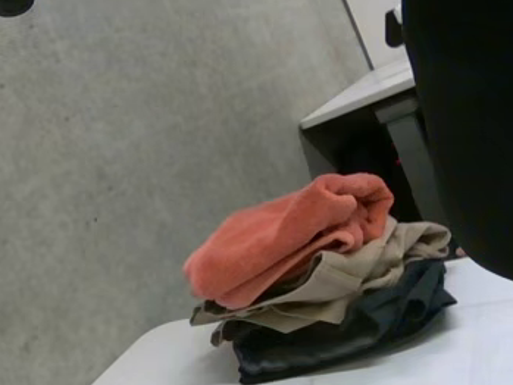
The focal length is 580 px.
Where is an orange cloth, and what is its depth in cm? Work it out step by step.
Position in the image: (269, 240)
Opposite edges: (191, 285), (385, 185)
Size in the image = √((385 − 191)² + (285 − 185)²) = 218 px
Physical size ≈ 24.0 cm
Distance = focal length × physical size ÷ size in the image = 580 × 24.0 ÷ 218 = 63.9 cm
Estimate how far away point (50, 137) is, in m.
0.95
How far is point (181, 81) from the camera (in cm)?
132.3
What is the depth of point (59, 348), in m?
0.84
